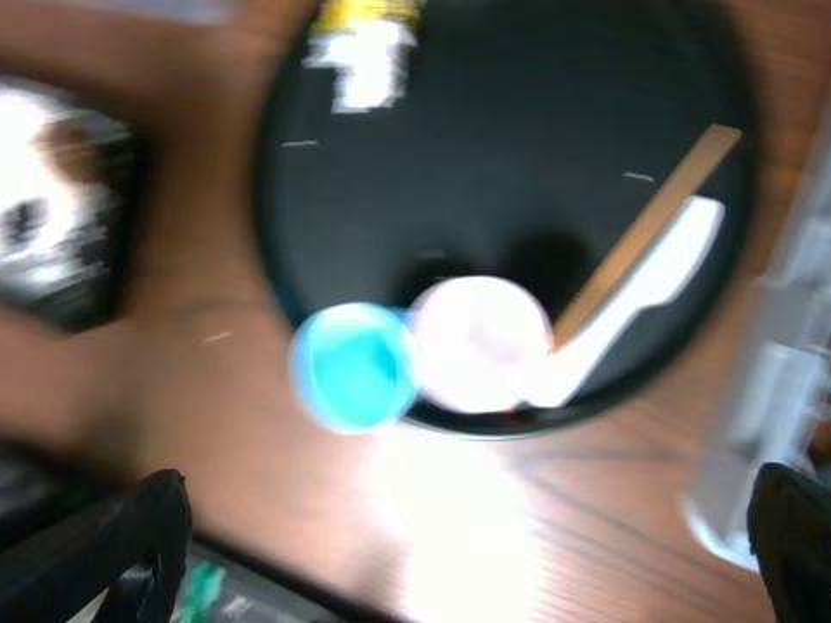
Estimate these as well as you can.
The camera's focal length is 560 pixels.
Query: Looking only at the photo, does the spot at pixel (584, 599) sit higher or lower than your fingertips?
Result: The spot at pixel (584, 599) is lower in the photo.
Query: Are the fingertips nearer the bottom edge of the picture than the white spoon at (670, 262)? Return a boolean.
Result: True.
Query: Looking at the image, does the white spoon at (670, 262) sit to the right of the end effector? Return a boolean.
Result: true
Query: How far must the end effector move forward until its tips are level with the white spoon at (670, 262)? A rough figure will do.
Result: Roughly 11 inches.
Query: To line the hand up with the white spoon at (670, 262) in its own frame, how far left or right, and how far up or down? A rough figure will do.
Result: Move the gripper 5 inches right and 2 inches down.
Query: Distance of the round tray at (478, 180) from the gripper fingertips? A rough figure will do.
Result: About 13 inches straight-line.
